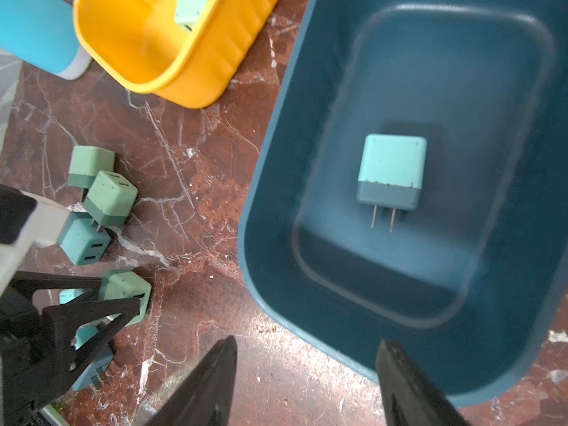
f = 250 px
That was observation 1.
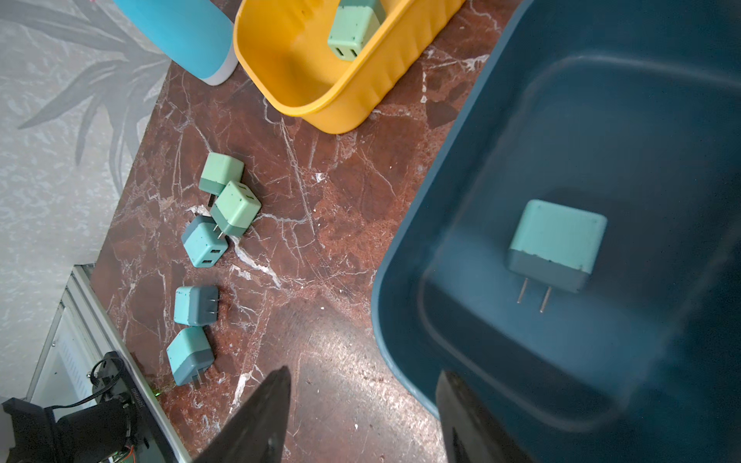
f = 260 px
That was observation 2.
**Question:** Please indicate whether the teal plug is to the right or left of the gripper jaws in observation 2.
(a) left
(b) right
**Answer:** (b) right

